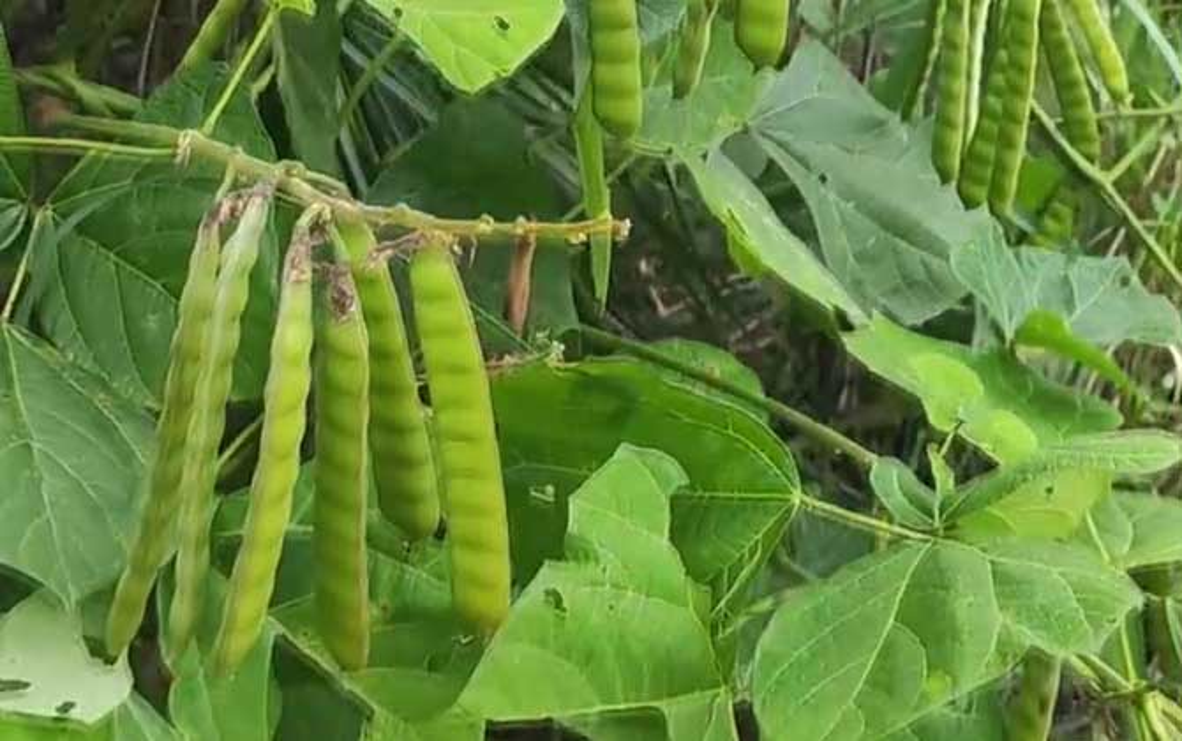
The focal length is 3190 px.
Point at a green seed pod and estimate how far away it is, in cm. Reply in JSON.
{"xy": [210, 420], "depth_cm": 64.4}
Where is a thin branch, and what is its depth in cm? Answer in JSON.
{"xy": [302, 182], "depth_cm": 66.7}
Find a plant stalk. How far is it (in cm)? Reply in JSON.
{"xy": [738, 392], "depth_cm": 87.4}
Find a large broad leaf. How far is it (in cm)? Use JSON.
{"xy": [145, 251], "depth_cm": 76.1}
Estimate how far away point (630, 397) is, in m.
0.780
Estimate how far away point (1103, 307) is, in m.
0.979
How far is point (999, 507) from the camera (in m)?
0.781
